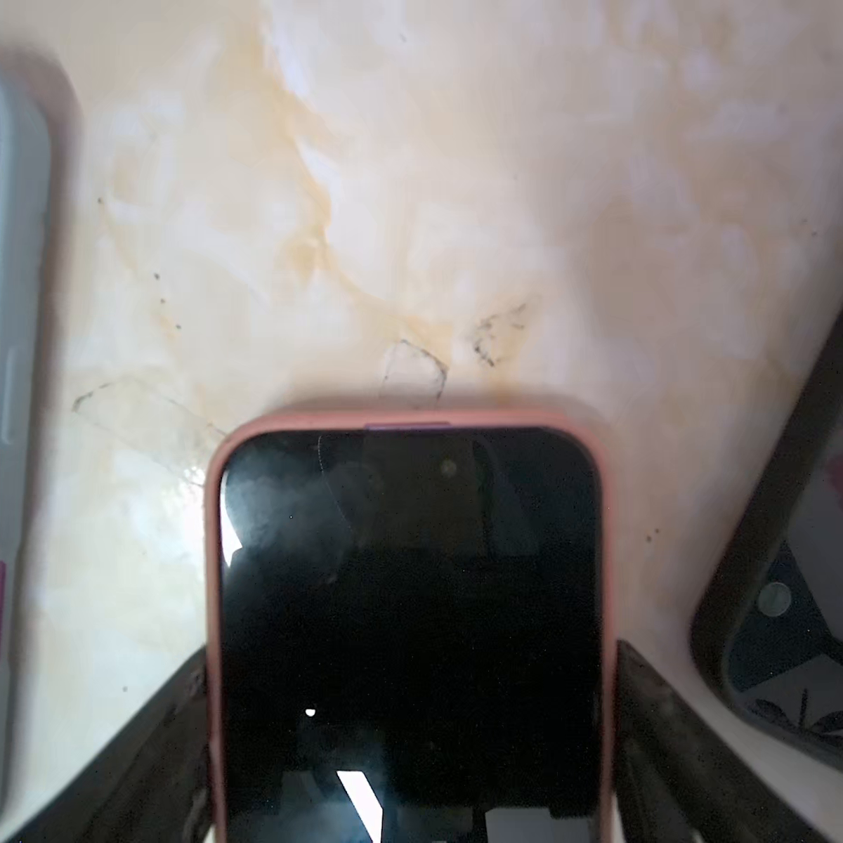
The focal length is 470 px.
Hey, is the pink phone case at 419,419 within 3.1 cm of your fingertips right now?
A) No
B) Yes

A

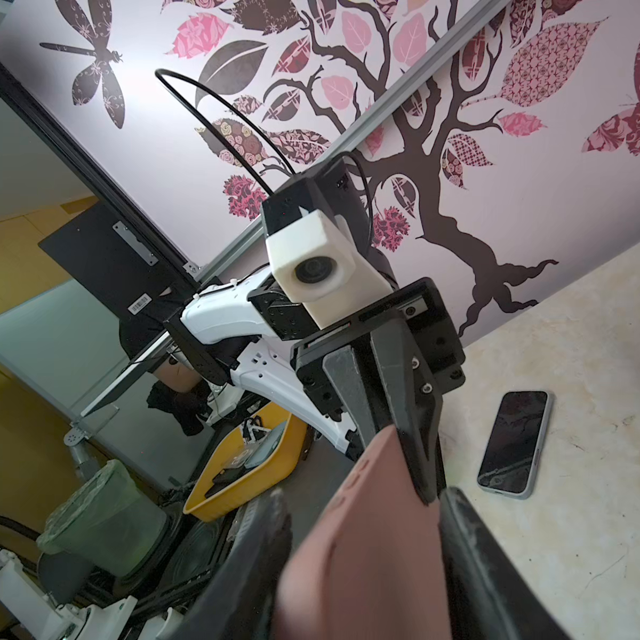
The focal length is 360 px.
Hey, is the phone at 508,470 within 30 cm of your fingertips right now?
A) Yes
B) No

B

